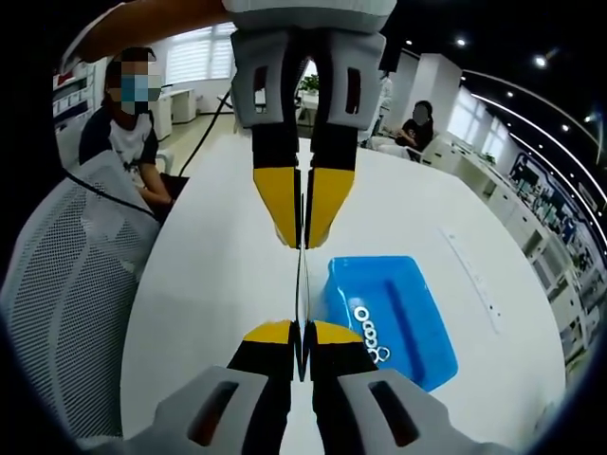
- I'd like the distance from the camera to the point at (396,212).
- I'd estimate 414 mm.
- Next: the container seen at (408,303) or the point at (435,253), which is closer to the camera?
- Pretty sure it's the container seen at (408,303).
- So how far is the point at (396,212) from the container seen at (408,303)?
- Roughly 242 mm.
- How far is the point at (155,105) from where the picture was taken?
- About 1959 mm.
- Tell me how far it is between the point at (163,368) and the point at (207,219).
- 231 mm or so.
